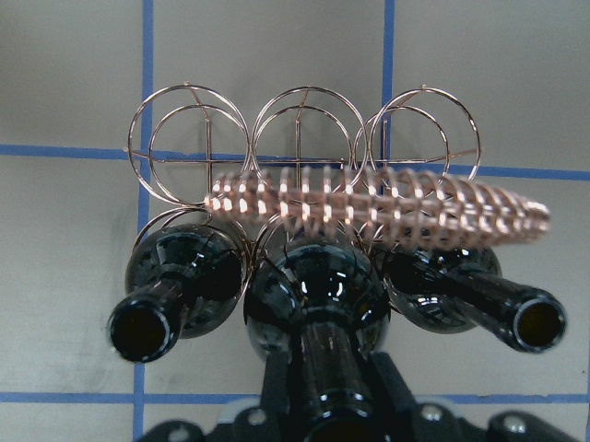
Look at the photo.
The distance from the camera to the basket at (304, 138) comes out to seventeen inches.
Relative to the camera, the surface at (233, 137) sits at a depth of sixteen inches.
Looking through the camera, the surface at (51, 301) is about sixteen inches away.
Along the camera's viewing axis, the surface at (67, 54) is sixteen inches out.
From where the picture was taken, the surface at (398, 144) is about seventeen inches away.
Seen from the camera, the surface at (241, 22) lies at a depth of sixteen inches.
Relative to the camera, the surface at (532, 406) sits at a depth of eighteen inches.
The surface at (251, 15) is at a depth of sixteen inches.
